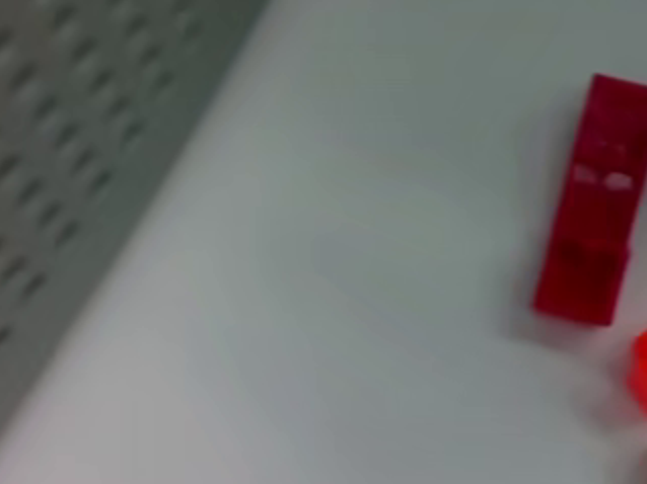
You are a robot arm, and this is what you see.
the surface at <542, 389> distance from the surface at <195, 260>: 7.3 cm.
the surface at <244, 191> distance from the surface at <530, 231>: 5.8 cm.
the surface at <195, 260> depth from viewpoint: 24.8 cm.
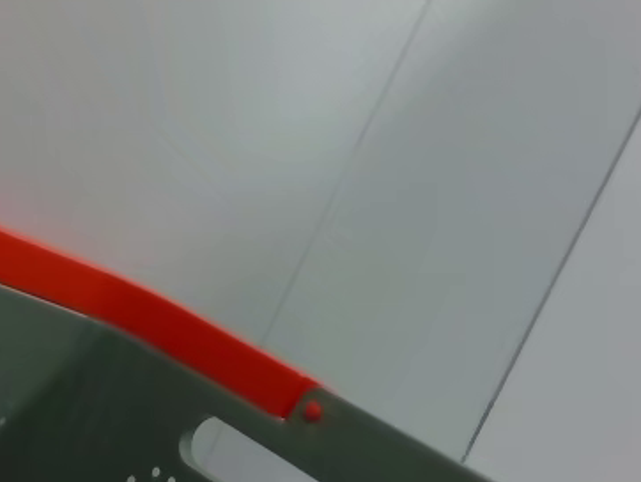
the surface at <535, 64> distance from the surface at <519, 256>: 16.9 cm.
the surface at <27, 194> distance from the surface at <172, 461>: 14.1 cm.
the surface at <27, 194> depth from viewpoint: 49.0 cm.
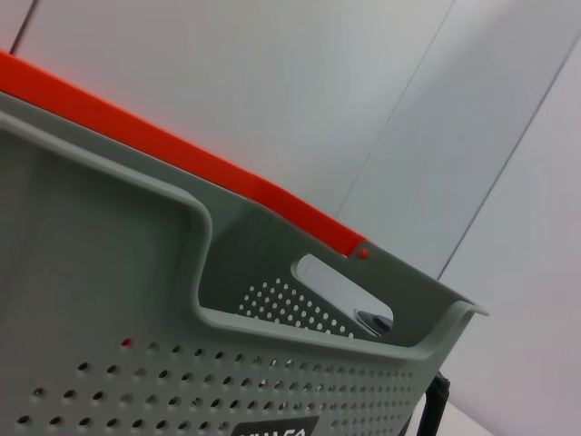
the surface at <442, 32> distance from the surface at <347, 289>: 34.0 cm.
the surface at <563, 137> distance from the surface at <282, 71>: 56.5 cm.
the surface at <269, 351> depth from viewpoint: 22.3 cm.
